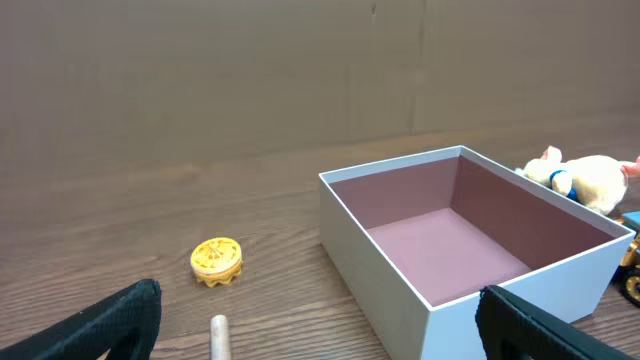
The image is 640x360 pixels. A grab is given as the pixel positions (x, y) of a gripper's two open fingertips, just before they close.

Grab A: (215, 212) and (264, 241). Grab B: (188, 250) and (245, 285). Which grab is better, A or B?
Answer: B

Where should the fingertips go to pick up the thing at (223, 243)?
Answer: [[182, 278], [252, 250]]

